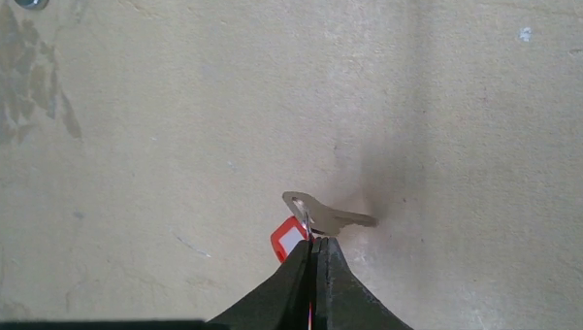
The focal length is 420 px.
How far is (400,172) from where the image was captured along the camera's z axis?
0.600 ft

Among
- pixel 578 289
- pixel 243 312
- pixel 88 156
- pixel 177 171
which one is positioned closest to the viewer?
pixel 243 312

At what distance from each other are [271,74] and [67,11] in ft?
0.526

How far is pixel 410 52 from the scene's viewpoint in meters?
0.176

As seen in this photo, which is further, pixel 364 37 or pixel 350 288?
pixel 364 37

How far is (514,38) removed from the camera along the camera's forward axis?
0.155m

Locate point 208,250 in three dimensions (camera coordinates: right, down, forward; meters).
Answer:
(-0.047, 0.049, 0.245)

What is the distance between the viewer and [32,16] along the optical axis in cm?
30.6

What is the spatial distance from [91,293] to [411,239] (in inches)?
9.20

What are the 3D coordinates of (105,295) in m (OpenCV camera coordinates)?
(-0.125, 0.089, 0.296)

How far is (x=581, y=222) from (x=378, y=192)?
0.083 meters

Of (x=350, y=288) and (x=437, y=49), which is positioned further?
(x=437, y=49)

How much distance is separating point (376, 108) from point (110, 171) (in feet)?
0.600

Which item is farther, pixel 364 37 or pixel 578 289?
pixel 364 37

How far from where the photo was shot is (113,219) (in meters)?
0.284

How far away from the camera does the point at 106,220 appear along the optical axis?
11.35 inches

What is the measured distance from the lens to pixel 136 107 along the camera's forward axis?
0.263 m

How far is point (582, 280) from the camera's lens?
14.9 centimetres

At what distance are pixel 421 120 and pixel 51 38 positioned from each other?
0.833 ft

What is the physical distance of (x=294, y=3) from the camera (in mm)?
203

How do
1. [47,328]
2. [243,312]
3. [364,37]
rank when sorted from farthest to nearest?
[364,37] → [243,312] → [47,328]

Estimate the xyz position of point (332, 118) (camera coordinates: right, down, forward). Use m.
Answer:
(0.020, -0.022, 0.198)

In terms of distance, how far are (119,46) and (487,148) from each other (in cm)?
21.9
